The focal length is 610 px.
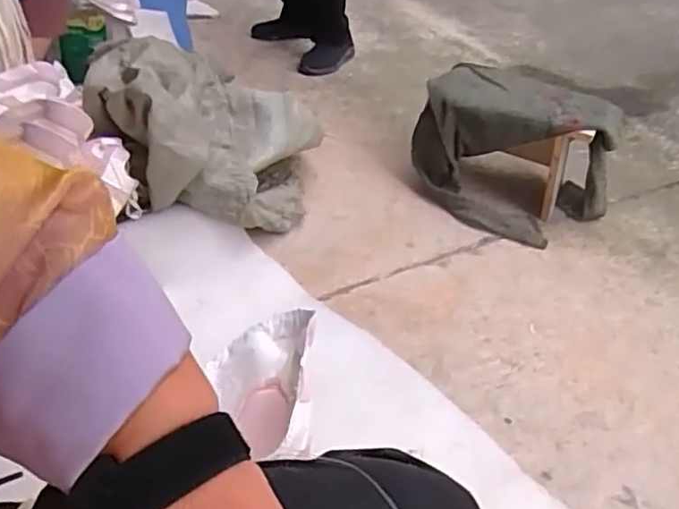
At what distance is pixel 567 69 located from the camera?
209.4 centimetres

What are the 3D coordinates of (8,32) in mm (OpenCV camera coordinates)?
(-670, -449, 1239)

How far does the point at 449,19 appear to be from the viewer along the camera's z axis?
7.959 ft

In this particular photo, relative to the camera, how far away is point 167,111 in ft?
3.377

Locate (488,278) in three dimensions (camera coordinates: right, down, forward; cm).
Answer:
(28.9, 4.7, 119.5)

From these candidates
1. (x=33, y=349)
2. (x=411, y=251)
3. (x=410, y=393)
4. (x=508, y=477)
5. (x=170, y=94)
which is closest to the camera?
(x=33, y=349)

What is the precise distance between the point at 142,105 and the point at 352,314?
51.3 cm

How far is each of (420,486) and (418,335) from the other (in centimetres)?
70.9

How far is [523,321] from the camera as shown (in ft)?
3.647

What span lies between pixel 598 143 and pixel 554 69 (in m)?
0.888

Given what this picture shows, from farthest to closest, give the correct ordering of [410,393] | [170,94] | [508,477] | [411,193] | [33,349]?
[411,193], [170,94], [410,393], [508,477], [33,349]

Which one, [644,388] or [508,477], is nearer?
[508,477]

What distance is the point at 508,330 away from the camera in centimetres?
109.0

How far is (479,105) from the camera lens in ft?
4.282

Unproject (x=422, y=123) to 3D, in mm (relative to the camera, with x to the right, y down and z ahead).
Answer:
(185, -291, 1365)

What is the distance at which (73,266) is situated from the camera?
8.79 inches

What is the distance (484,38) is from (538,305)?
1.486m

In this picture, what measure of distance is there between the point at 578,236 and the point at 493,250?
22.4cm

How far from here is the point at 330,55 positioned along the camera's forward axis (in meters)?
1.864

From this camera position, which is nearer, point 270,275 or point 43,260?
point 43,260

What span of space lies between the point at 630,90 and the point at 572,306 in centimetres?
114.5

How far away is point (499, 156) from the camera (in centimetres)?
150.2

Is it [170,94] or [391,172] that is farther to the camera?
[391,172]
